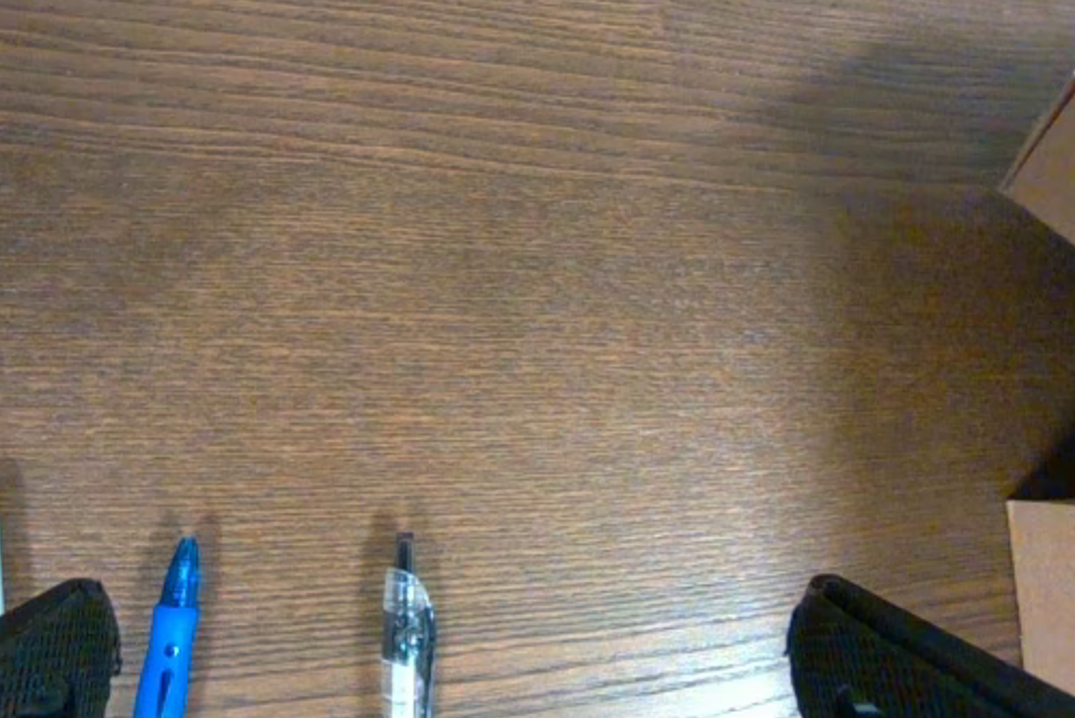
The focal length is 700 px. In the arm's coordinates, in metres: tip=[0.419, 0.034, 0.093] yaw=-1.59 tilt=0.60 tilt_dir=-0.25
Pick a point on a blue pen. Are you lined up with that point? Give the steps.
Blue pen: pixel (164, 682)
Spot straight below the gripper: (404, 533)
Error right in the picture ≈ -0.059 m
Error up in the picture ≈ -0.035 m
Picture right, in the arm's axes = (cos(yaw), sin(yaw)) = (cos(-1.59), sin(-1.59)) = (-0.019, -1.000)
Picture up, in the arm's axes = (-sin(yaw), cos(yaw)) = (1.000, -0.019)
Move = error right · picture right + error up · picture up = -0.059 · (-0.019, -1.000) + (-0.035) · (1.000, -0.019) = (-0.034, 0.060) m
Target = tip + move = (0.419, 0.034) + (-0.034, 0.060) = (0.385, 0.094) m
Distance to move = √((-0.034)² + 0.060²) = 0.069 m
Lined up (within 0.02 m)? 0.069 ≥ 0.02, so no
